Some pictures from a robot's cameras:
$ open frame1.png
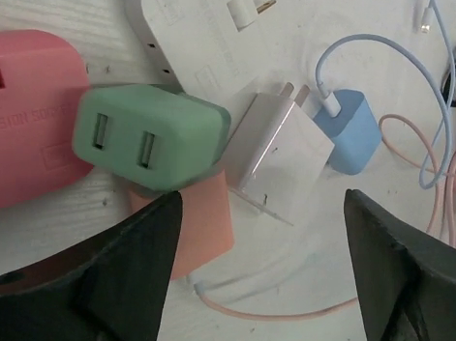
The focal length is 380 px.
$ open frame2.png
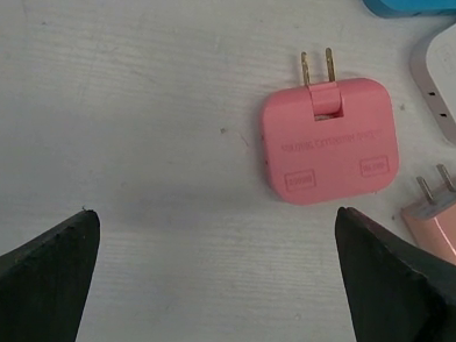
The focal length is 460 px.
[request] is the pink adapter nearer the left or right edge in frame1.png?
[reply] left
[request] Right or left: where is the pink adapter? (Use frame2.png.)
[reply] right
